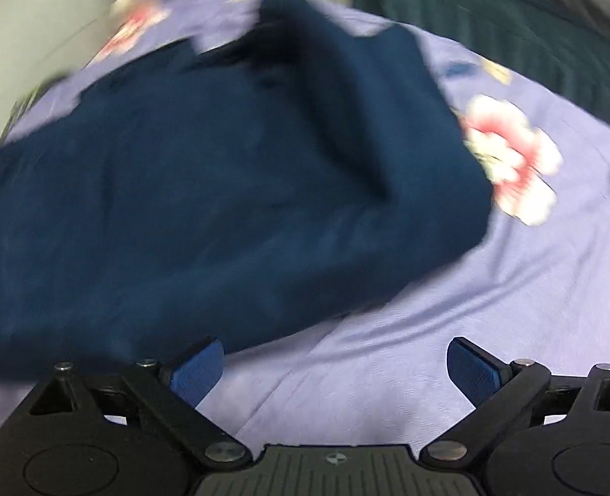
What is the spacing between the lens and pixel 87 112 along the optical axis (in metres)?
0.301

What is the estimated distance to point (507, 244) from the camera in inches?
10.73

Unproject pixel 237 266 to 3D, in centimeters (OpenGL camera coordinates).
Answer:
(-3.9, -1.0, -21.4)

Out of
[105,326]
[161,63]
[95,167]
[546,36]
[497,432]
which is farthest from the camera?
[546,36]

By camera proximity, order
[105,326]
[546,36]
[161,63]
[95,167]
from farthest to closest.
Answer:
[546,36], [161,63], [95,167], [105,326]

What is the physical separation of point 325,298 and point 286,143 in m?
0.117

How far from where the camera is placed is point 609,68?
0.504 meters

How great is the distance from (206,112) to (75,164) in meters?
0.128

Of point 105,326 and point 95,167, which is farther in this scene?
point 95,167

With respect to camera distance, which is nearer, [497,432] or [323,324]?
[497,432]

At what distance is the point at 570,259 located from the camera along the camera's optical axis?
258 millimetres

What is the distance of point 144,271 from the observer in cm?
22.5

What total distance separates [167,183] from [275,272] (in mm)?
112

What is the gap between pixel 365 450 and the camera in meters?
0.058

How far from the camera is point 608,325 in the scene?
0.229m

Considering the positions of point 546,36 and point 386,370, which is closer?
point 386,370

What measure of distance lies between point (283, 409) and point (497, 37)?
927 mm

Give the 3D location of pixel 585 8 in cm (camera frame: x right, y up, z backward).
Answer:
(52.7, 47.7, -46.5)

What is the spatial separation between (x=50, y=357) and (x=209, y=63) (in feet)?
0.947

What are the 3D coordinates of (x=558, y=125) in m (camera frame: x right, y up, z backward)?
(0.260, 0.131, -0.314)

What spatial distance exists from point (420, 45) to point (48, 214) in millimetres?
345

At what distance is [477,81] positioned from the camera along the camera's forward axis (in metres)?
0.349

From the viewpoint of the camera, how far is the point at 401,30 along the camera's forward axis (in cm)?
28.5
